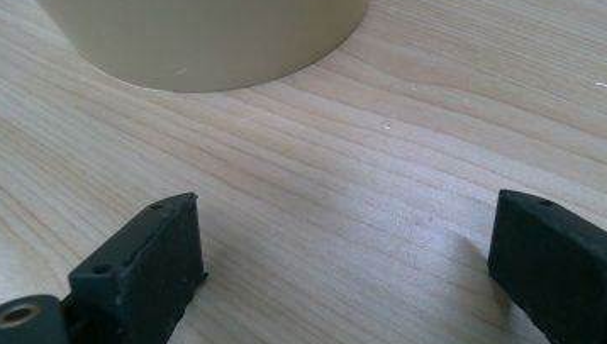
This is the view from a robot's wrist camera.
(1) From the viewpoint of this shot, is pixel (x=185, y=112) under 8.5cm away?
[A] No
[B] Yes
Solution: A
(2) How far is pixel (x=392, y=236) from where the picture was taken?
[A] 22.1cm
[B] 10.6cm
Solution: B
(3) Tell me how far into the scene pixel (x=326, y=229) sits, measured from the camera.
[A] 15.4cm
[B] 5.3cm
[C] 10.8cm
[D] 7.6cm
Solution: C
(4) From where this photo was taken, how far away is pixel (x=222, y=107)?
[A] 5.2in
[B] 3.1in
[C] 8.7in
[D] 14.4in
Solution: A
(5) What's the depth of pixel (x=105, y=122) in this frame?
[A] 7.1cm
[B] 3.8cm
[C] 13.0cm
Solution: C
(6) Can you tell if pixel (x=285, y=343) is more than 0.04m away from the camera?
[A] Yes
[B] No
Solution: A
